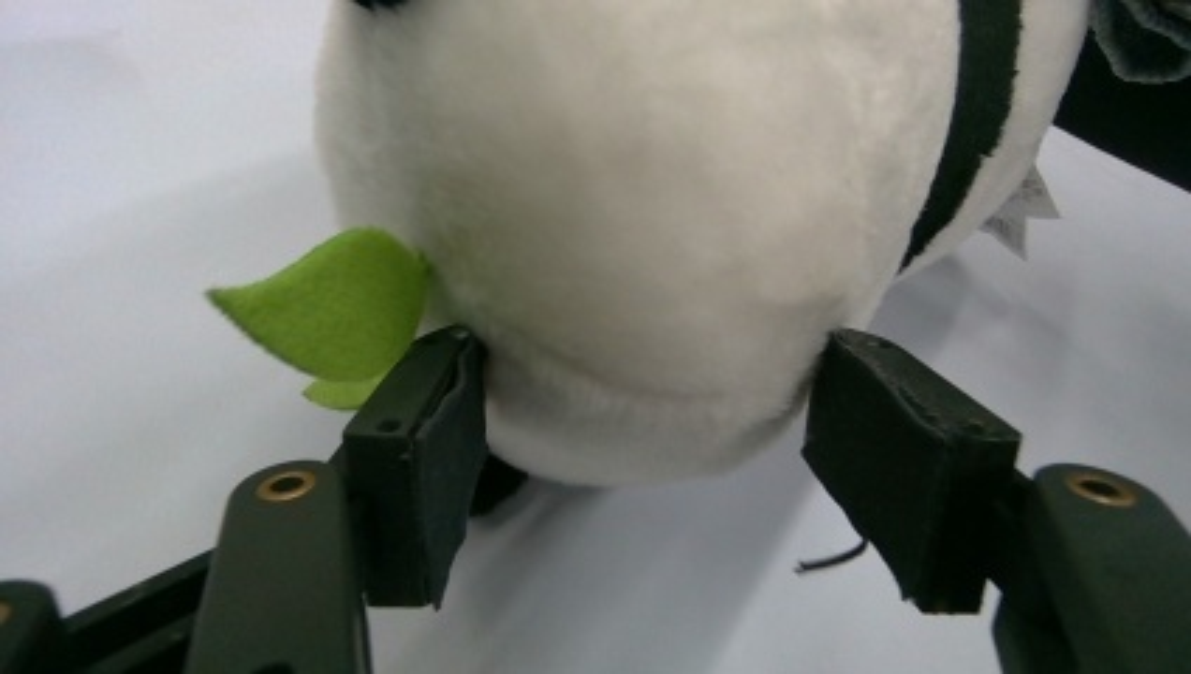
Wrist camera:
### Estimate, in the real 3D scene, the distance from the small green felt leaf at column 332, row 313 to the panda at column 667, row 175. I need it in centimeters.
roughly 4.9 centimeters

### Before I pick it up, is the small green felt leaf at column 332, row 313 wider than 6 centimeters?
no

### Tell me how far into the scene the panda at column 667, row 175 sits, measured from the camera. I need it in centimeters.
Looks like 8.0 centimeters.

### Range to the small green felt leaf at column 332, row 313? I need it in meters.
0.084 meters.

